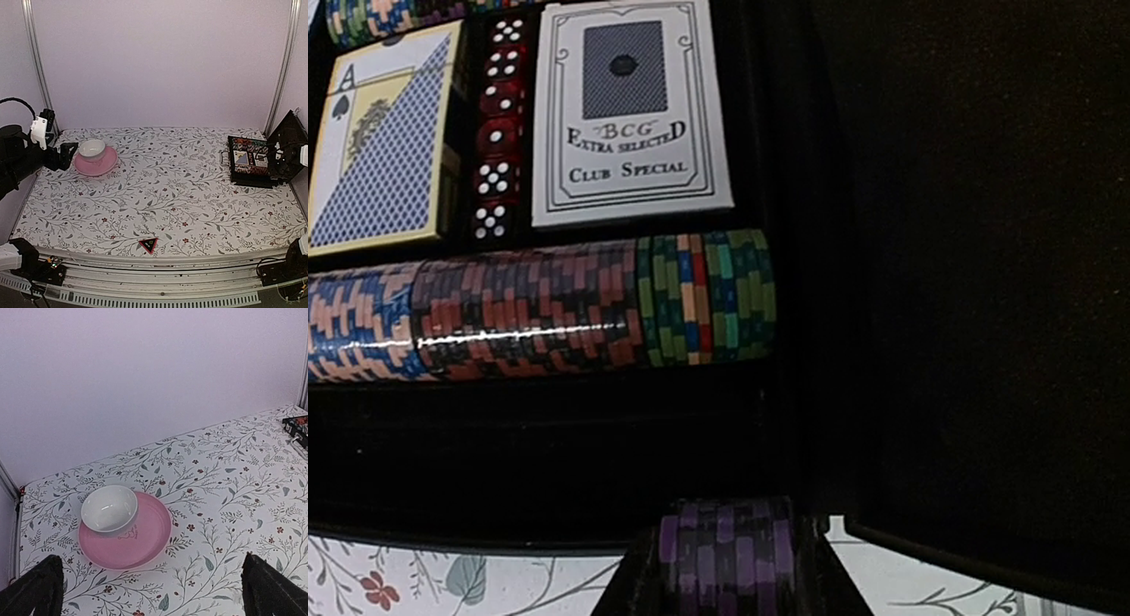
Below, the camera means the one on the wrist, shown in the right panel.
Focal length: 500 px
1. From the viewpoint of this shot, is the purple chip roll @ (727, 566) under 30 millimetres away? Return a boolean.
false
2. Which one's nearer, the spot at pixel (842, 432) or the spot at pixel (1117, 169)?
the spot at pixel (1117, 169)
3. I'm wondering how far the spot at pixel (558, 604) is from the spot at pixel (894, 116).
201 millimetres
4. Estimate the camera's range to the spot at pixel (565, 329).
131 millimetres
5. From the camera, how far is the spot at pixel (387, 456)?
153 millimetres
